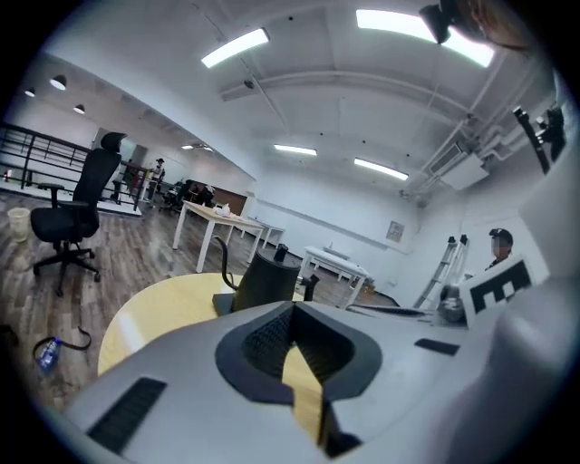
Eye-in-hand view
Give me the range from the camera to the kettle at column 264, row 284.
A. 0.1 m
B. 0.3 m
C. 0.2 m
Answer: B. 0.3 m
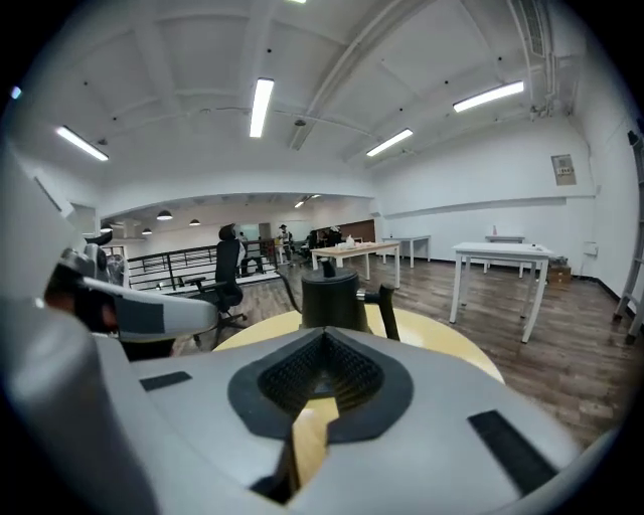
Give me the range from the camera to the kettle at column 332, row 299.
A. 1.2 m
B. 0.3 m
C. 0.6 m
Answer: B. 0.3 m
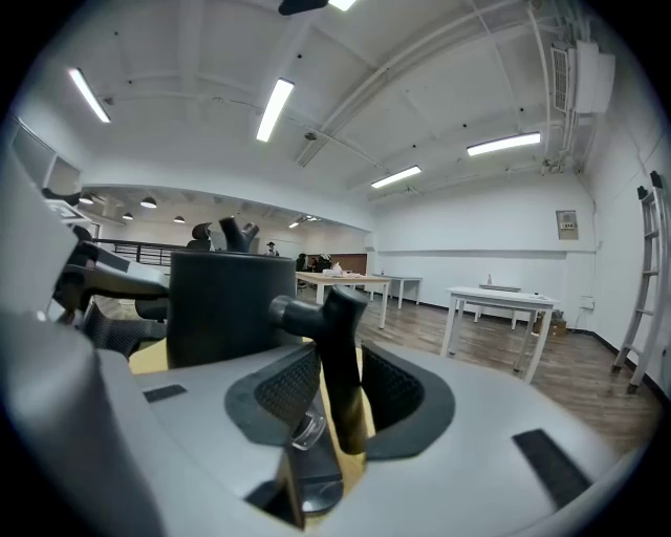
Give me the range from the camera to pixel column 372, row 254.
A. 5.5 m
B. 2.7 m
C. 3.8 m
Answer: A. 5.5 m
